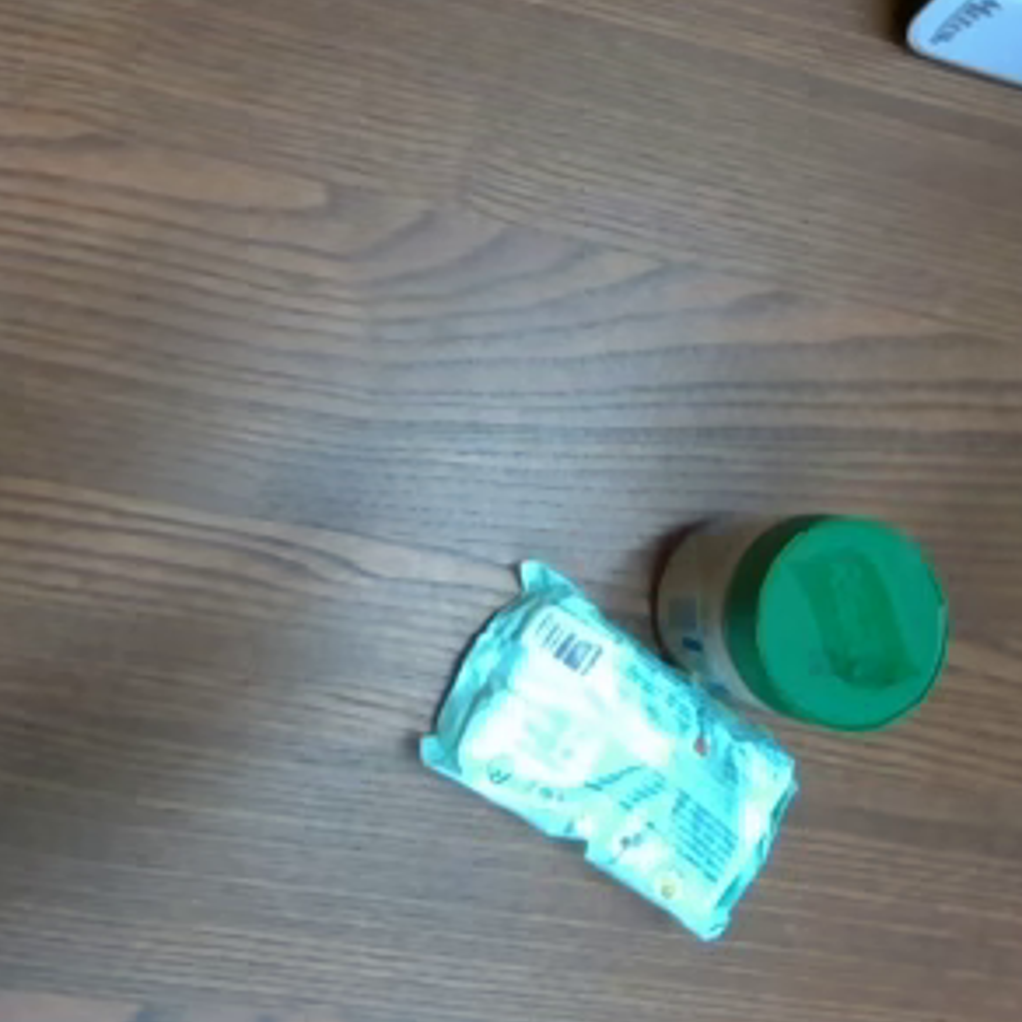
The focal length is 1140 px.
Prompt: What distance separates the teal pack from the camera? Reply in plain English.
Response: The camera is 38.4 cm from the teal pack.

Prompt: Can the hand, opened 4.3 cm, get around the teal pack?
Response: No.

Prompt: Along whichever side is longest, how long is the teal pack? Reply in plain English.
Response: That's around 12.1 cm.

